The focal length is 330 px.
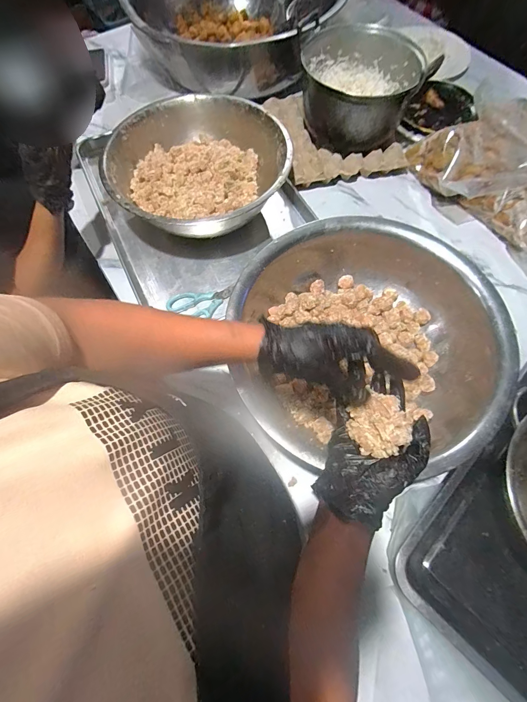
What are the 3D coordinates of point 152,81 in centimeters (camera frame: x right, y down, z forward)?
(-31.1, -75.7, 92.3)

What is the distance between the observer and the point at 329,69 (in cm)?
75.8

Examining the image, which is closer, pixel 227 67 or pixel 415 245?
pixel 415 245

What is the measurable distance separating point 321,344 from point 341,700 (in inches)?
11.21

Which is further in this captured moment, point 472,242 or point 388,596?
point 472,242

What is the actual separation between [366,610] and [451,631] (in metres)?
0.102

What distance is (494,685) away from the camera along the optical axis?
372 mm

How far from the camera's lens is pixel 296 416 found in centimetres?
52.5

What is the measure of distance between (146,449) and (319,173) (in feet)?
2.384

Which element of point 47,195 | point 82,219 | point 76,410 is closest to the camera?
point 76,410

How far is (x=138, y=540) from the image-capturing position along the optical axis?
15.8 centimetres

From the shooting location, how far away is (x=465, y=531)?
0.475 m

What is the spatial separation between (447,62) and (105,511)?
129.1 centimetres

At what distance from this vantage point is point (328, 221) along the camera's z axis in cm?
55.3

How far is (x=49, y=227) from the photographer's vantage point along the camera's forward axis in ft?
1.756

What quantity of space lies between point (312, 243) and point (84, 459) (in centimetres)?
50.1

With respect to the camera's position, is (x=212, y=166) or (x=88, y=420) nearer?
(x=88, y=420)

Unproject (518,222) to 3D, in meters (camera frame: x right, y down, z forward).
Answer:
(0.489, -0.247, 0.630)

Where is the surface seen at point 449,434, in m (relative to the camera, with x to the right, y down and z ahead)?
(0.254, 0.113, 0.446)

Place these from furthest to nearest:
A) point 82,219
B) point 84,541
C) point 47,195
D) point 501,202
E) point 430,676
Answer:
point 82,219
point 501,202
point 47,195
point 430,676
point 84,541

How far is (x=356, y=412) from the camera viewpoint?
38.3 cm

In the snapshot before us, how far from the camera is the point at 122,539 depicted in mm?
154

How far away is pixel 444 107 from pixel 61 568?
1131 millimetres
